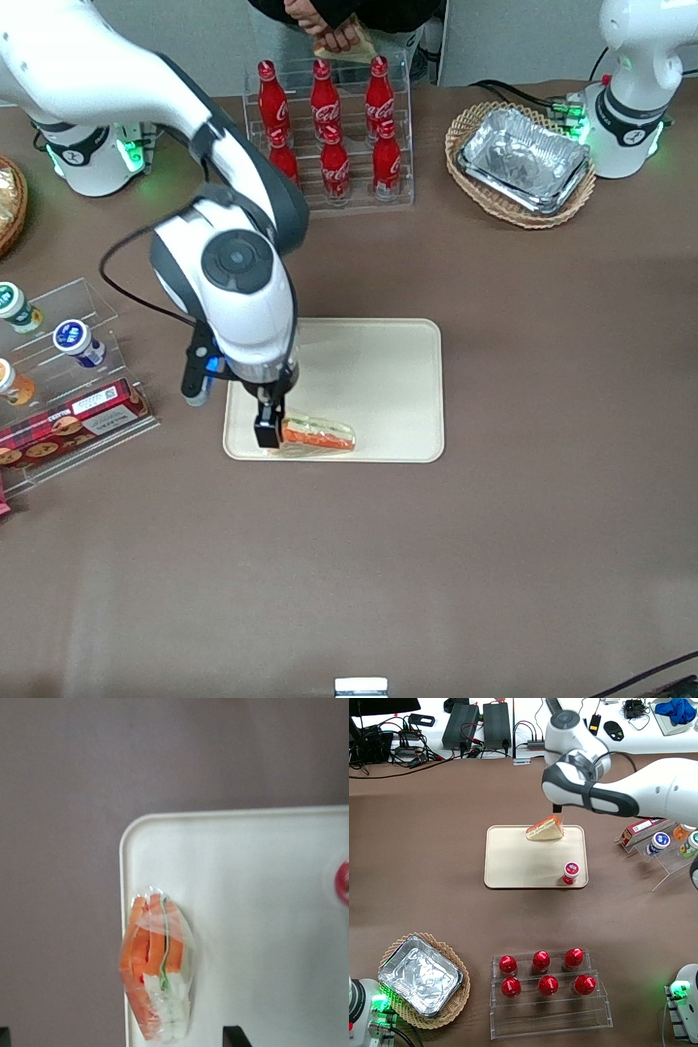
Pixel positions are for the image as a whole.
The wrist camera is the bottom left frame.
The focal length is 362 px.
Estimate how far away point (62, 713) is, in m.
0.351
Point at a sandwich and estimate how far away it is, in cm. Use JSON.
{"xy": [159, 972], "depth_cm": 28.4}
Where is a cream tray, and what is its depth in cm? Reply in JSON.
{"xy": [280, 924], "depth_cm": 34.5}
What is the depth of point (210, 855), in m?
0.346
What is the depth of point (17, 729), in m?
0.358
